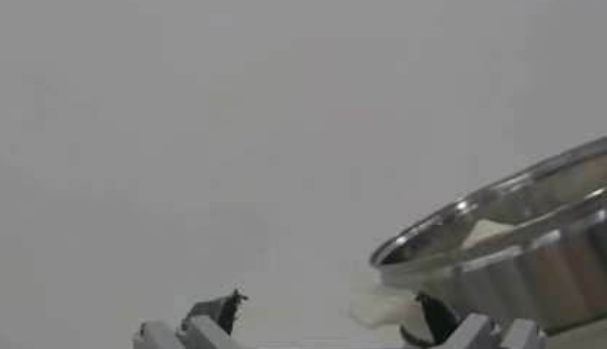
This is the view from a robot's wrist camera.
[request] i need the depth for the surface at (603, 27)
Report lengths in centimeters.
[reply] about 85.0 cm
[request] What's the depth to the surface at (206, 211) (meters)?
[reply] about 0.671 m
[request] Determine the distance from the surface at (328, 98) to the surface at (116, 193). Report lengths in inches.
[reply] about 13.1 in
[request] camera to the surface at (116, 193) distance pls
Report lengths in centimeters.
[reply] about 64.9 cm
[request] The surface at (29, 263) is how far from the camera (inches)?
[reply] about 24.3 in
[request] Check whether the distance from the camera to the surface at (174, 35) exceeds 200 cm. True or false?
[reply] false
